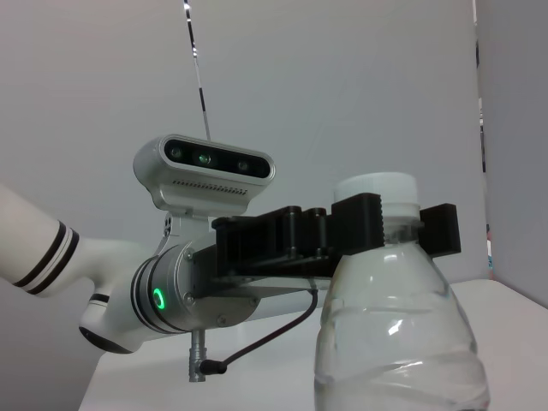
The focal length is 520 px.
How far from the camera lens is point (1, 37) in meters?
0.677

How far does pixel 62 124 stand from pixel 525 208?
0.636m

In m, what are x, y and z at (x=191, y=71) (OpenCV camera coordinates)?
(-0.122, -0.186, 0.716)

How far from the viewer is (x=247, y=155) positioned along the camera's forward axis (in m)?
0.336

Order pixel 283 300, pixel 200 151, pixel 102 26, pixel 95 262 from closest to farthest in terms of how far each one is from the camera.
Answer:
pixel 200 151, pixel 95 262, pixel 102 26, pixel 283 300

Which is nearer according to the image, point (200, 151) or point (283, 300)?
point (200, 151)

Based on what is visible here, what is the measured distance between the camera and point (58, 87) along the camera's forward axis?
699 millimetres

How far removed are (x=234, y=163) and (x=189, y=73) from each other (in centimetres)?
42.8

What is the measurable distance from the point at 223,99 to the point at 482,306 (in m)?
0.462

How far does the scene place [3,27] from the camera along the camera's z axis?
67.5 cm

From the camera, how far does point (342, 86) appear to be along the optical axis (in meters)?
0.744

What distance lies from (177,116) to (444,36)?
0.397m

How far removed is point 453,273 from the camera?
82.5cm

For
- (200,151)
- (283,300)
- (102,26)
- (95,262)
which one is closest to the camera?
(200,151)

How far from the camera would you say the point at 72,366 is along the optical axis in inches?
29.99

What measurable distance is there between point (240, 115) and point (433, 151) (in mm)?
294

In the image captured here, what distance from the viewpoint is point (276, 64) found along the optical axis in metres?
0.727

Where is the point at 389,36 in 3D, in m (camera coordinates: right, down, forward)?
(0.154, -0.241, 0.738)

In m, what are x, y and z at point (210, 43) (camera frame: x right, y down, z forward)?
(-0.095, -0.224, 0.713)

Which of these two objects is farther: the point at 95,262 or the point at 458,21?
the point at 458,21

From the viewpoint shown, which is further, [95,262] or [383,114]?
[383,114]

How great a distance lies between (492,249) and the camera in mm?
815

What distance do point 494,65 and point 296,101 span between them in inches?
10.86
